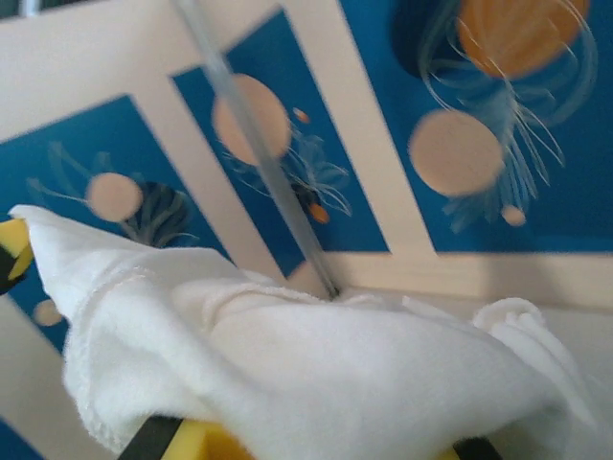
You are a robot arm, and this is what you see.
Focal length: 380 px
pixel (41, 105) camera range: 28.1 in
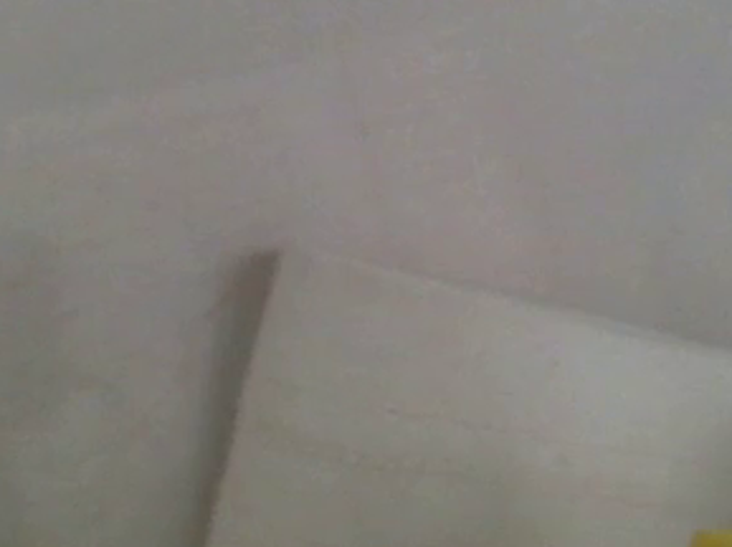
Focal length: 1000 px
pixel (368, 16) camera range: 4.5 in
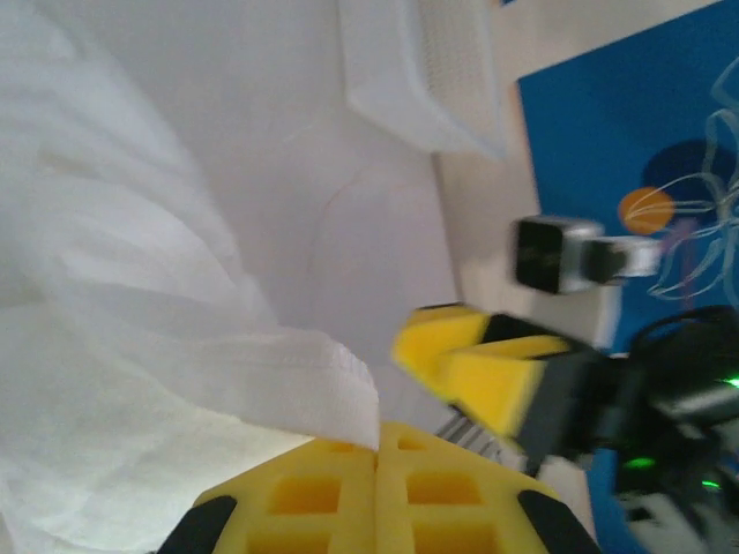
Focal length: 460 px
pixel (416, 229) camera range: 23.7 in
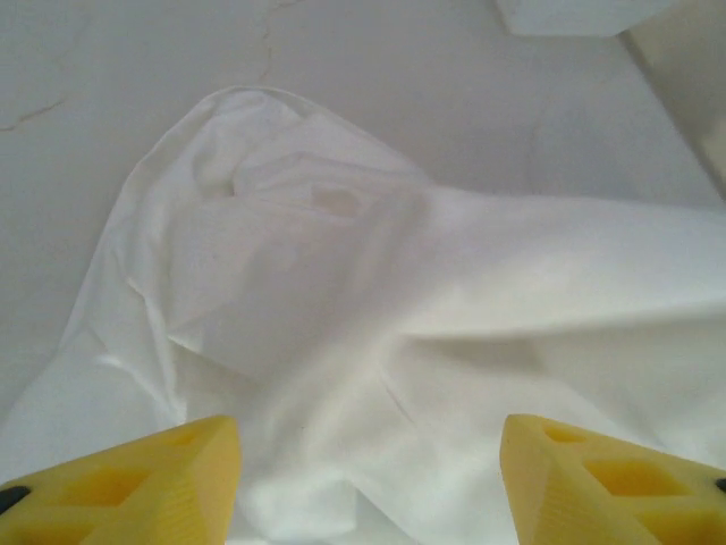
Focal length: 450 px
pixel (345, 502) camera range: 9.2 in
